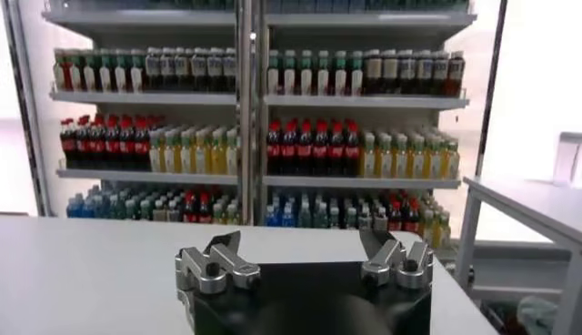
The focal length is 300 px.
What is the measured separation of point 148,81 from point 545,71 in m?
2.159

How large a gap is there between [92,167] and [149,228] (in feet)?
3.308

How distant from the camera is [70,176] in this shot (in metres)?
1.416

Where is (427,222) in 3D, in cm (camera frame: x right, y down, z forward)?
(60.3, 23.2, 136.0)

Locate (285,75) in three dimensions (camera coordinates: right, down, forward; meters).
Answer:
(-0.037, -0.415, 1.305)

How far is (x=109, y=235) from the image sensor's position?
61.5 centimetres

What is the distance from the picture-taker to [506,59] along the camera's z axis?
172.6 cm

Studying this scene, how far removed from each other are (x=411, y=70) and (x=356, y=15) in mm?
327

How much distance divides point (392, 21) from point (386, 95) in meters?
0.298

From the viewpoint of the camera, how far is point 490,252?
2.032m

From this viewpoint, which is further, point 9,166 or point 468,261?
point 9,166

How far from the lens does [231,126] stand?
1.498 metres

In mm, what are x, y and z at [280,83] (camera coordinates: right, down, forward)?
(-63, -390, 1340)

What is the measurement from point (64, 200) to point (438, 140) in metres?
2.446

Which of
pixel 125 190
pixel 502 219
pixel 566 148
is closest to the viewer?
pixel 566 148

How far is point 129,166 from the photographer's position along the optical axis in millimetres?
1413

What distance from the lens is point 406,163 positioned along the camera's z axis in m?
1.335

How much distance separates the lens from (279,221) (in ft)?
4.641

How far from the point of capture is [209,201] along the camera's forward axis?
4.707ft

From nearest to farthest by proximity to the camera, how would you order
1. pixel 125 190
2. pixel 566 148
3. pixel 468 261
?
pixel 566 148, pixel 468 261, pixel 125 190

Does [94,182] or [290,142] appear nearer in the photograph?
[290,142]

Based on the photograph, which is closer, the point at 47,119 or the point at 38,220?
the point at 38,220

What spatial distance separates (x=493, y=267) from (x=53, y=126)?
3.072 metres
